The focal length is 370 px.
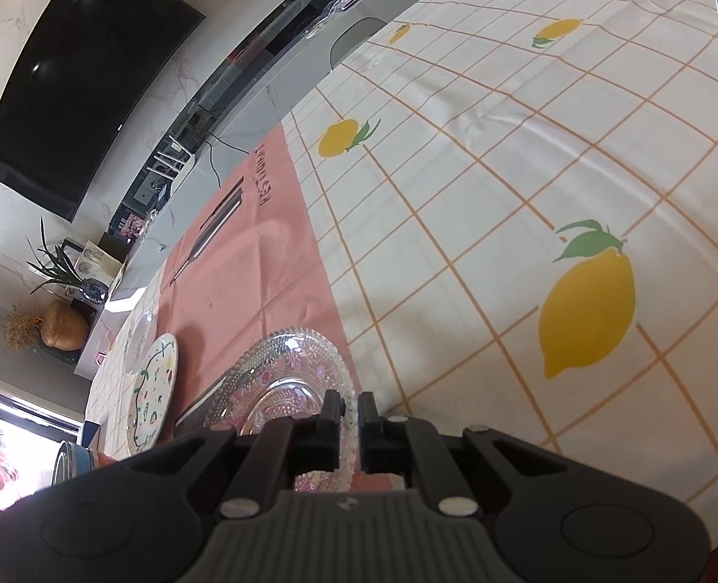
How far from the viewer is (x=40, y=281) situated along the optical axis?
1623 millimetres

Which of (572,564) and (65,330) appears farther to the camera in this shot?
(65,330)

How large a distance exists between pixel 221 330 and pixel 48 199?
1.78 meters

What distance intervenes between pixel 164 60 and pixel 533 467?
5.416 feet

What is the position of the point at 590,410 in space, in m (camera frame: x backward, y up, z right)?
(-0.105, -0.039, 0.080)

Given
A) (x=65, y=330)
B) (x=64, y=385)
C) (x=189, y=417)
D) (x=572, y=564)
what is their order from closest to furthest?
(x=572, y=564)
(x=189, y=417)
(x=65, y=330)
(x=64, y=385)

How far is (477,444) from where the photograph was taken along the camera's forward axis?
7.8 centimetres

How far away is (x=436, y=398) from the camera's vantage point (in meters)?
0.15

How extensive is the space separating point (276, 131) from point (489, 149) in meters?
0.36

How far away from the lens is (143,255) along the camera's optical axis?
155.6 centimetres

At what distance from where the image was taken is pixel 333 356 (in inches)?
7.33

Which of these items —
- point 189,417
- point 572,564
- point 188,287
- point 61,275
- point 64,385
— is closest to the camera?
point 572,564

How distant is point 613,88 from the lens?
0.15m

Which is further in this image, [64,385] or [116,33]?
[64,385]

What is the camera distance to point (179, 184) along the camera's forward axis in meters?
1.41

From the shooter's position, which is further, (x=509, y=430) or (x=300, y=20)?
(x=300, y=20)

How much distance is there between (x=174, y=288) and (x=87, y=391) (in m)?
2.39

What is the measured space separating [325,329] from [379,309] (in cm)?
3.7

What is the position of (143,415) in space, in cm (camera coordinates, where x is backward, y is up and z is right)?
(-35.1, -13.7, -24.2)

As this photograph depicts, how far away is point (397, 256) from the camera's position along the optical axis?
203 millimetres

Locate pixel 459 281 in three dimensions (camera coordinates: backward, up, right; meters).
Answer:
(-0.169, 0.005, 0.046)

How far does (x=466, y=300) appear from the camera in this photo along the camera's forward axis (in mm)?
161

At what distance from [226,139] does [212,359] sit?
1283 millimetres
